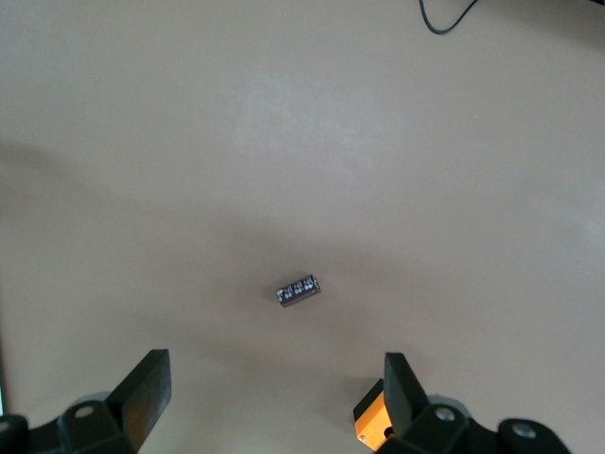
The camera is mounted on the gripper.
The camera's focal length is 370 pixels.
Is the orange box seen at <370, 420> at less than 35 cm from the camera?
no
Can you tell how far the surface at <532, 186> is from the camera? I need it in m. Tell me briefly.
The surface at <532, 186> sits 0.545 m from the camera.
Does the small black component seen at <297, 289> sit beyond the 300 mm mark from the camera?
yes
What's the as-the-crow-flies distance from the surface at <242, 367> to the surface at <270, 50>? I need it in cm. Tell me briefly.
Taking depth into account, the surface at <242, 367> and the surface at <270, 50> are 49.2 cm apart.
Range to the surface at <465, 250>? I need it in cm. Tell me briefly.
The depth of the surface at <465, 250> is 56.1 cm.
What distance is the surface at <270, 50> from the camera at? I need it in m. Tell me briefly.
In camera coordinates, the surface at <270, 50> has a depth of 0.524 m.
